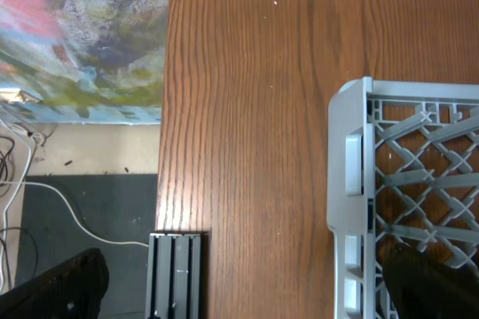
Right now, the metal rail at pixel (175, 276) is twenty-five centimetres from the gripper tips.
